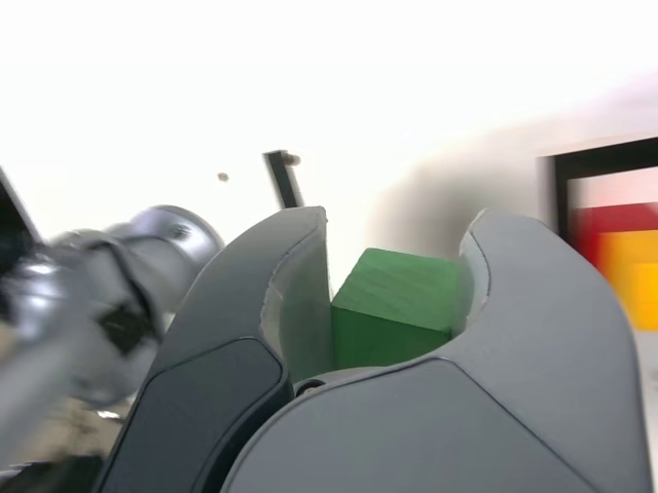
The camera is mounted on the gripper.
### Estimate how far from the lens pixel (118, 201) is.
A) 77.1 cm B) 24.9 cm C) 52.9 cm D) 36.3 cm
D)

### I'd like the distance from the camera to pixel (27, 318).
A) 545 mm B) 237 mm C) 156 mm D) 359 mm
B)

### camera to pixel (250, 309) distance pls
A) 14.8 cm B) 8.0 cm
B)

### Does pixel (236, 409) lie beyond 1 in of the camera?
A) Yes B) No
A)

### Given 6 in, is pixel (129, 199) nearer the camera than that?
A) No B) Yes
A)

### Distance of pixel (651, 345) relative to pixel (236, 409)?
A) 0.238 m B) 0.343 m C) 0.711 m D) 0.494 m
B)

